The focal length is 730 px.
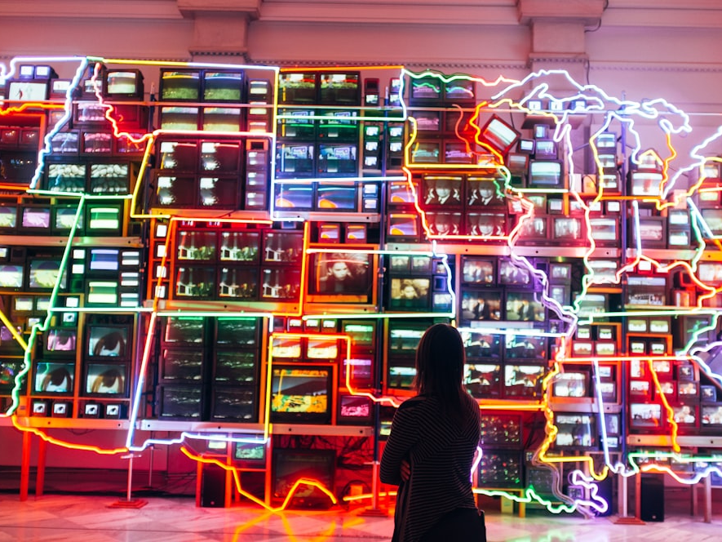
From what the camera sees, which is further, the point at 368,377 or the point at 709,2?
the point at 709,2

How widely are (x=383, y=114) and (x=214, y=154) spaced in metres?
1.36

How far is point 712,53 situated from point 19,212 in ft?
20.8

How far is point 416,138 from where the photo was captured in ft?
18.7

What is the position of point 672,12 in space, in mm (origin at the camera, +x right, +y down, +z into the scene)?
(2973, -2463, 6919)

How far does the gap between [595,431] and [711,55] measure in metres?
3.86

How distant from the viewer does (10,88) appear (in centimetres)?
590

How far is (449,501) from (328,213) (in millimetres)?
3434

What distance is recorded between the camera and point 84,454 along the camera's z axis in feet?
21.3

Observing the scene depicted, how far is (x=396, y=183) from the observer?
222 inches

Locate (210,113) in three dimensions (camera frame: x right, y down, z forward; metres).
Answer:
(-1.19, -1.24, 5.79)

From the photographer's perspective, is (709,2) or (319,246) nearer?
(319,246)

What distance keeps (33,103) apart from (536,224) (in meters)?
4.06

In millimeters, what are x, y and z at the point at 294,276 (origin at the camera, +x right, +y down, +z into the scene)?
(-506, 40, 5530)

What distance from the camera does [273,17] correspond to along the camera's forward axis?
702cm

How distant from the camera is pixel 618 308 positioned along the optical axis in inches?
226

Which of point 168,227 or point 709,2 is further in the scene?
point 709,2

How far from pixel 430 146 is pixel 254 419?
2491 millimetres

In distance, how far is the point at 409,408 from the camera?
2.50m

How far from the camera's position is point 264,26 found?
706 centimetres

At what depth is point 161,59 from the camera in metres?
7.03
